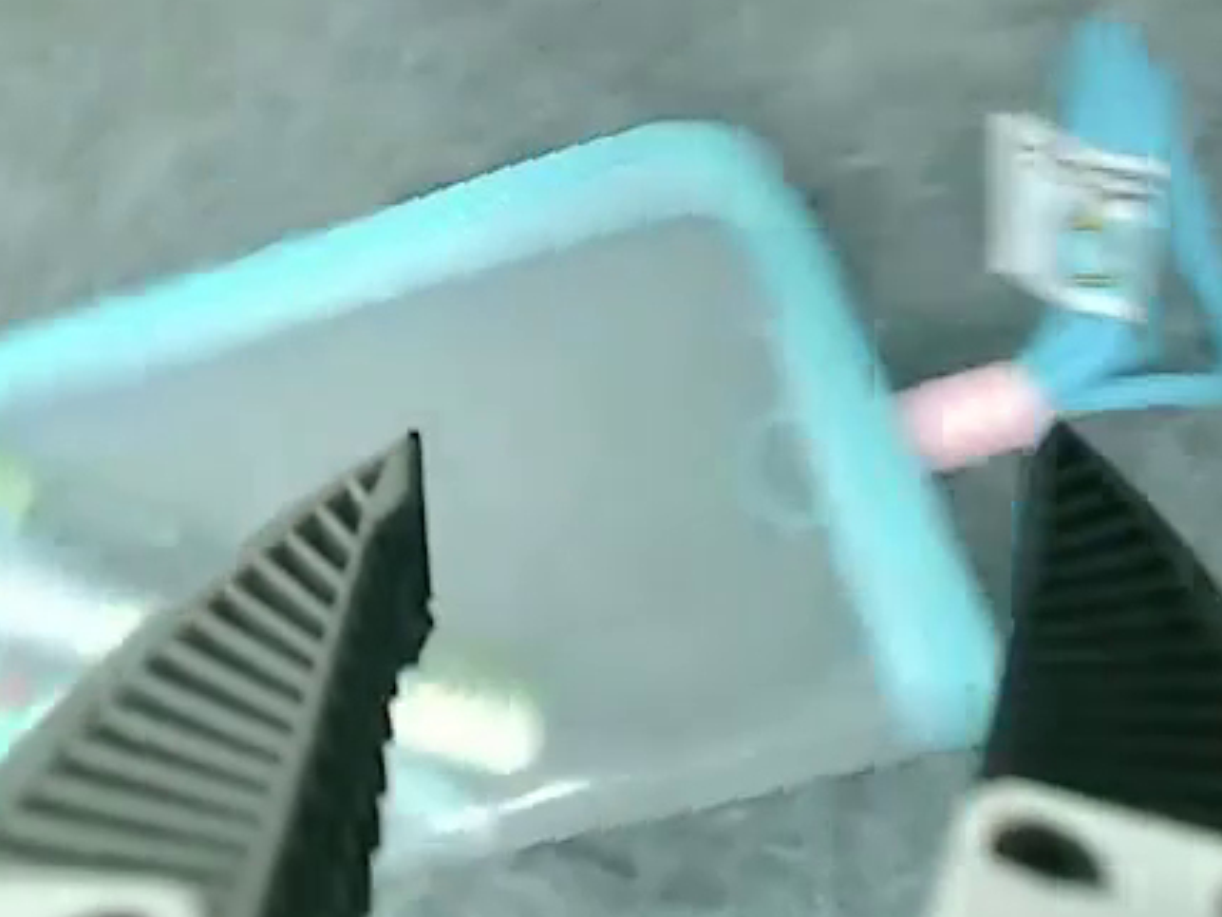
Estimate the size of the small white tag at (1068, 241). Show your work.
Real size ≈ 3.2 cm
Endpoints: (1061, 307), (1079, 142)
Size in pixels = √((1079 − 1061)² + (307 − 142)²) = 166 px
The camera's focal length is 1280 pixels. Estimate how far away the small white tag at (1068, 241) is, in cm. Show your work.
Distance from the camera = focal length × real size ÷ size in pixels = 1280 × 3.2 ÷ 166 = 24.7 cm
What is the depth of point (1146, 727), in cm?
8.4
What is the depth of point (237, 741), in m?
0.089
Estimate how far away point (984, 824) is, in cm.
7.5
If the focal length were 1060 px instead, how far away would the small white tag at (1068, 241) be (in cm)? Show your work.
Distance from the camera = focal length × real size ÷ size in pixels = 1060 × 3.2 ÷ 166 = 20.4 cm
